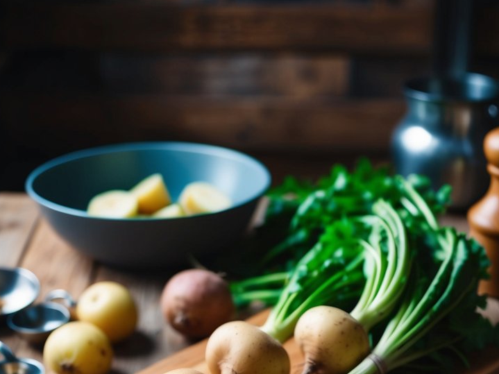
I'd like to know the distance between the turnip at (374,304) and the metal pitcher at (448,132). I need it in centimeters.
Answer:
39.5
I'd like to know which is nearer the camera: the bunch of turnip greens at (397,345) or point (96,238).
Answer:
bunch of turnip greens at (397,345)
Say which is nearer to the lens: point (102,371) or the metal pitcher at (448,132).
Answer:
point (102,371)
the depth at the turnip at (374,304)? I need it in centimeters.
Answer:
113.3
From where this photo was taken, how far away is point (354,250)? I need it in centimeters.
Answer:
121.4
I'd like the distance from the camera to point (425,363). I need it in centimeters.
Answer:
114.8
